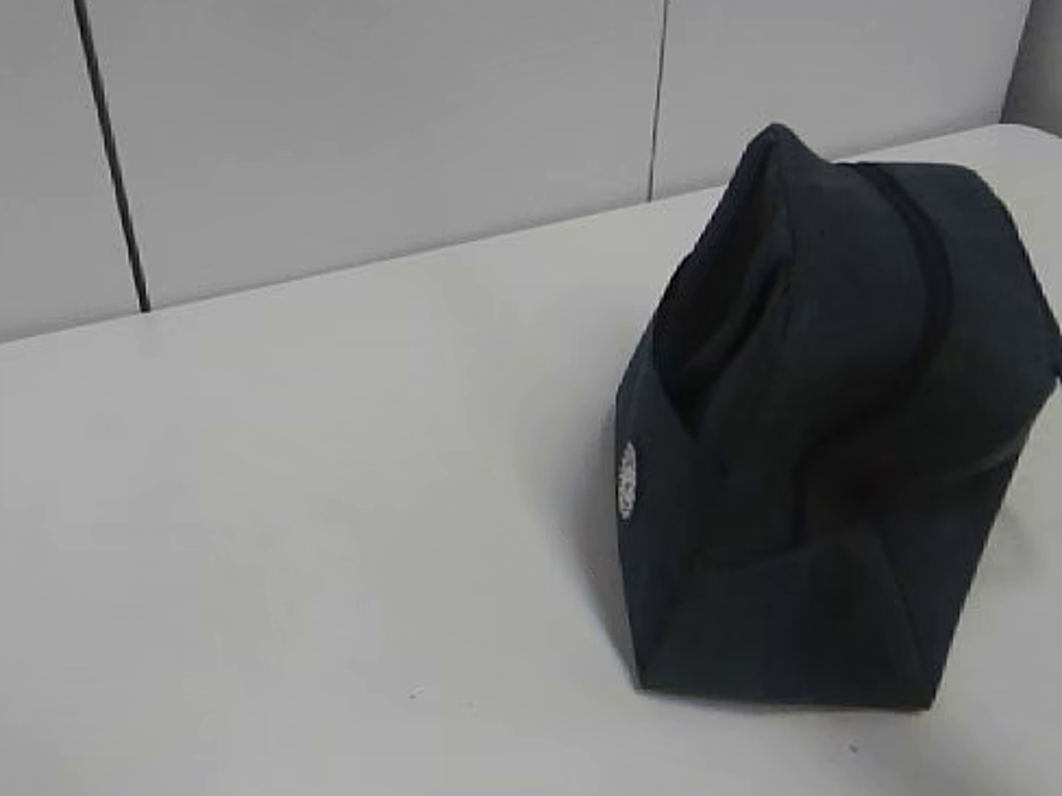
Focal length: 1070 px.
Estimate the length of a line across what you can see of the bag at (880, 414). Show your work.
Physical size ≈ 22.8 cm
Endpoints: (716, 696), (1002, 208)
Size in the image = √((1002 - 716)² + (696 - 208)²) = 566 px
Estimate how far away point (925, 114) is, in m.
0.861
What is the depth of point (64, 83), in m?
0.575
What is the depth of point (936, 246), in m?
0.403
